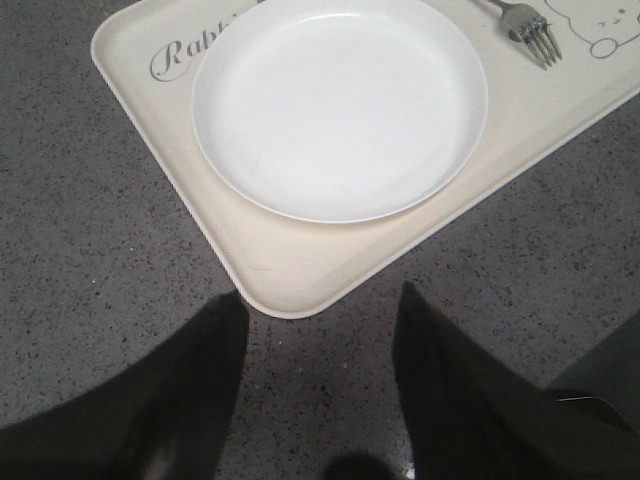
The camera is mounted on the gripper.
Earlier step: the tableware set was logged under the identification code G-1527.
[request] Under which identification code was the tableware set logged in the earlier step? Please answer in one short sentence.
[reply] The tableware set was logged under the code G-1527.
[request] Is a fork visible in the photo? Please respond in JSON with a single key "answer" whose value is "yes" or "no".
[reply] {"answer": "yes"}
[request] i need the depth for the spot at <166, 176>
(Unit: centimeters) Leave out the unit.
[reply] 31.5
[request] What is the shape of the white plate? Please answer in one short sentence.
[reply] The white plate is round.
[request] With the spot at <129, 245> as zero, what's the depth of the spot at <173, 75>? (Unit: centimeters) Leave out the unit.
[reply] 5.4
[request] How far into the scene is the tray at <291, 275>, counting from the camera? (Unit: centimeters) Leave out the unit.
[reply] 28.0
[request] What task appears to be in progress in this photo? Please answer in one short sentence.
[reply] The task appears to be arranging or clearing tableware on a tray.
